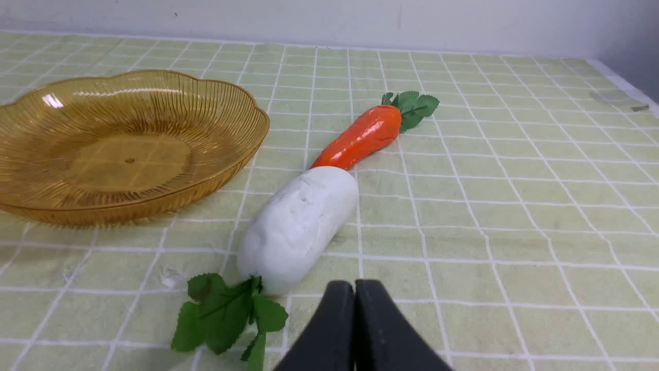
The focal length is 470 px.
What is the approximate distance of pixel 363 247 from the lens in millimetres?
351

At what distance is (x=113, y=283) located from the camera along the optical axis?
31.2cm

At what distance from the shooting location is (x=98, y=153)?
44.0 centimetres

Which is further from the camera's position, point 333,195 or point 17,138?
point 17,138

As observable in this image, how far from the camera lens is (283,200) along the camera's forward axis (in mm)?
299

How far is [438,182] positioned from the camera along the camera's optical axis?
43.2 centimetres

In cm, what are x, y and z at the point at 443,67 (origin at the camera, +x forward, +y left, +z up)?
(68.7, -15.2, 18.5)

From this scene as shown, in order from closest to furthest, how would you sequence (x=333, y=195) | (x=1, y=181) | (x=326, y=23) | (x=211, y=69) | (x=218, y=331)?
(x=218, y=331), (x=333, y=195), (x=1, y=181), (x=211, y=69), (x=326, y=23)

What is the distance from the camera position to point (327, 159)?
1.360 feet

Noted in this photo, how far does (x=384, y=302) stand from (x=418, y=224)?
0.929 feet

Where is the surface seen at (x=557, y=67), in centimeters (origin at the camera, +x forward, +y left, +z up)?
(70.6, -32.8, 19.0)

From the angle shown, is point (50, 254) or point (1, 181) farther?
point (1, 181)

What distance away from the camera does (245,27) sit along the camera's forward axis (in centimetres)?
73.1

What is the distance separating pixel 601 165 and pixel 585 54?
1.202 feet

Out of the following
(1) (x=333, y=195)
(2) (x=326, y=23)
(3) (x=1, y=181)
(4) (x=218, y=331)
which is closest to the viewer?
(4) (x=218, y=331)

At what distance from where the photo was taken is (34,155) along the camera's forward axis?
424 millimetres

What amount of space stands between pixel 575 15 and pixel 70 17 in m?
0.777

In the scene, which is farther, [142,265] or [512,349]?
[142,265]

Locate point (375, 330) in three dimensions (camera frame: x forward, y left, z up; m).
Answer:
(0.089, -0.007, -0.026)

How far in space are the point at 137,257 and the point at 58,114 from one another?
218mm

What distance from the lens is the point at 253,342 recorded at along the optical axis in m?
0.275

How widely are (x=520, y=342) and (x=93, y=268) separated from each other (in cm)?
28.4

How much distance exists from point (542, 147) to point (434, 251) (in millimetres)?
224
